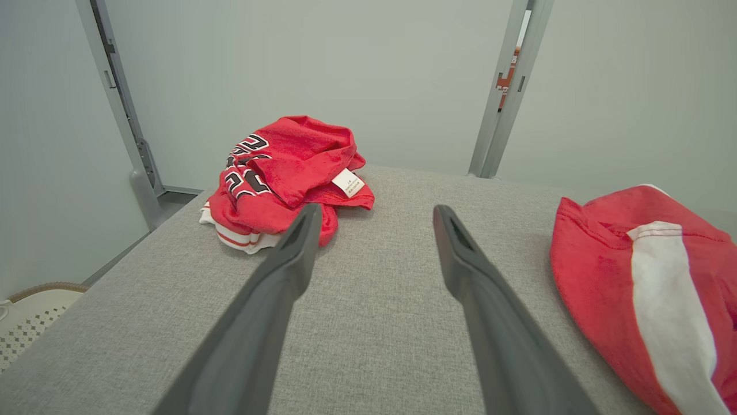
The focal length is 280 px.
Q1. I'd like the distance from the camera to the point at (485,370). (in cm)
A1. 6.2 cm.

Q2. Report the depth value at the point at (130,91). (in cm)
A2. 74.1 cm.

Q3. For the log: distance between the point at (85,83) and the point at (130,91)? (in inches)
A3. 11.1 in.

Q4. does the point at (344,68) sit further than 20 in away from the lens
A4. Yes.

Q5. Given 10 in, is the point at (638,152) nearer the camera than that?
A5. No.

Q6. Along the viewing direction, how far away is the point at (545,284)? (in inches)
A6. 10.1 in.

